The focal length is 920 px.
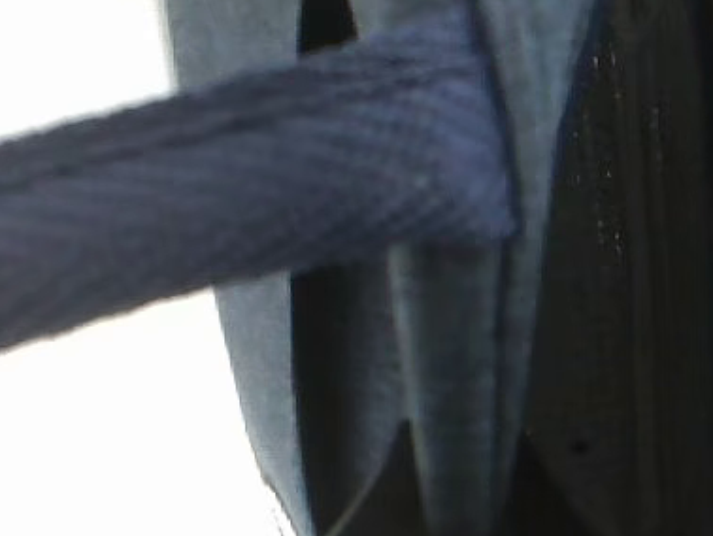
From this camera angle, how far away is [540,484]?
0.100 meters

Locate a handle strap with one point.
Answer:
(182, 223)

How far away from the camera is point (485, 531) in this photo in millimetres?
90

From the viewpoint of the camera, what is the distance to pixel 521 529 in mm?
89

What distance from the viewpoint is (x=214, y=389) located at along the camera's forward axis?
0.231 metres

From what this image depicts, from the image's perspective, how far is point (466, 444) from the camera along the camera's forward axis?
3.40 inches

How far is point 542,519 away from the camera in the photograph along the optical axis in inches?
3.57

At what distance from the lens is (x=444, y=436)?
87mm
